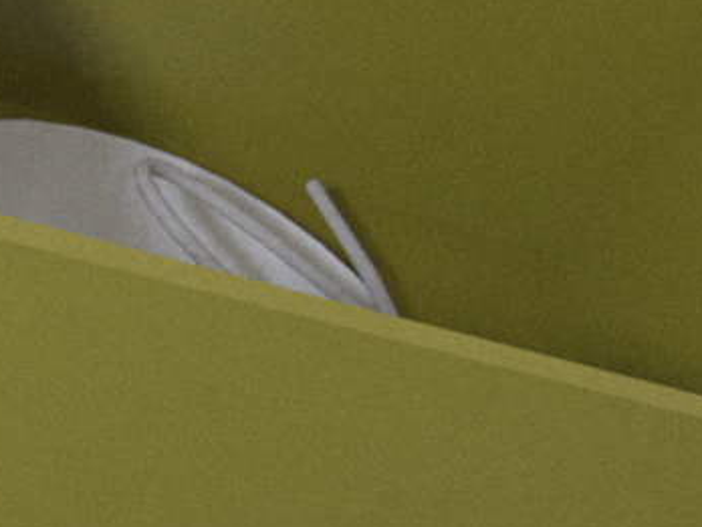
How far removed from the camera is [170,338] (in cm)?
46.2

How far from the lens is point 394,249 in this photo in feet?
2.706

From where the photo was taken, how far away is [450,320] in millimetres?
807

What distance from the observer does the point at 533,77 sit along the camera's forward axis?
0.815 meters

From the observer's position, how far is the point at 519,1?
2.586 feet

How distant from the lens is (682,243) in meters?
0.811
